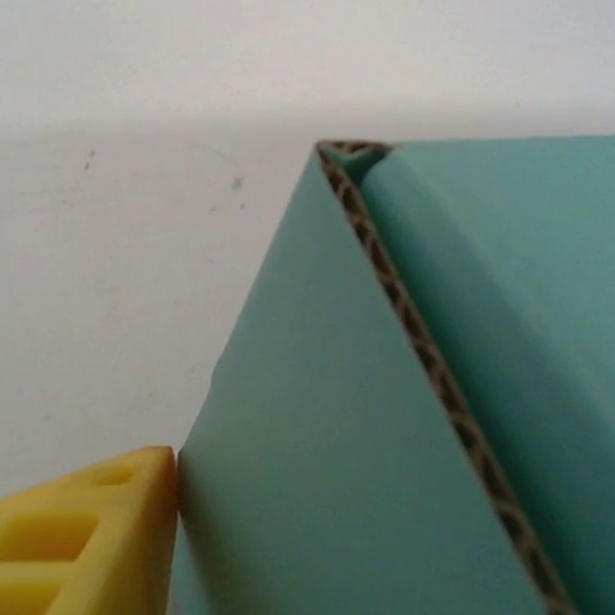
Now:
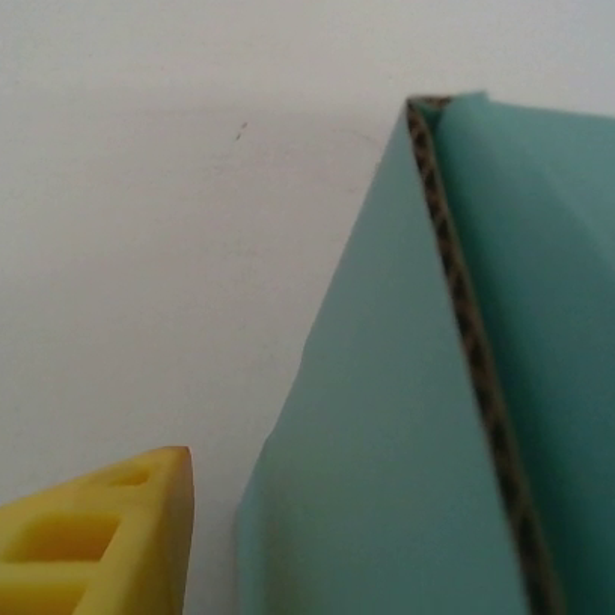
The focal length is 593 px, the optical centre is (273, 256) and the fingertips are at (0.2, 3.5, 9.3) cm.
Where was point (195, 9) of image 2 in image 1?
[22, 33]
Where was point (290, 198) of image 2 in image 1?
[149, 224]
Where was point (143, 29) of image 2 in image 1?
out of view
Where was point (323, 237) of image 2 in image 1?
[189, 261]
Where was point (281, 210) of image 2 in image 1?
[141, 238]
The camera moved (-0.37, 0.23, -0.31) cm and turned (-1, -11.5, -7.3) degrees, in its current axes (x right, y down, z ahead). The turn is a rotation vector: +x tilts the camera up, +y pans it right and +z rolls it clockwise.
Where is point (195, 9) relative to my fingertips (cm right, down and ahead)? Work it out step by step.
In image 1: (22, 33)
Lens distortion: small, but there's too little parallax to triangulate reliably
Depth by eye ≈ 17.5 cm
Right of the camera = (x - centre x) · depth / focal length = (195 - 273) · 17.5 / 593 = -2.3 cm
Down from the camera = (y - centre y) · depth / focal length = (9 - 256) · 17.5 / 593 = -7.3 cm
From the fingertips = (right, down, depth) - fingertips = (-2.3, -7.3, 17.5) - (0.2, 3.5, 9.3) = (-2.5, -10.8, 8.2) cm
Between the fingers? no
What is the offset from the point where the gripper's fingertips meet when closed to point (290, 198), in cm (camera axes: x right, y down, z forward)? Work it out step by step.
In image 1: (149, 224)
Lens distortion: small
With the camera's turn undone = (149, 224) rotated by (1, 11.5, 7.3) degrees = (275, 207)
Shift in x = 275 - 290 = -15 px
Pixels from centre = 275 - 273 = 2 px
Depth = (focal length · move right - pixels from centre · move ahead) / shift = (593 · (-0.37) - 2 · (-0.31)) / (-15) = (-219.41 - (-0.62)) / (-15) = -218.79 / (-15) = 14.6 cm
Right of the camera = (x - centre x) · depth / focal length = (290 - 273) · 14.6 / 593 = 0.4 cm
Down from the camera = (y - centre y) · depth / focal length = (198 - 256) · 14.6 / 593 = -1.4 cm
From the fingertips = (right, down, depth) - fingertips = (0.4, -1.4, 14.6) - (0.2, 3.5, 9.3) = (0.2, -4.9, 5.3) cm
Between the fingers? no
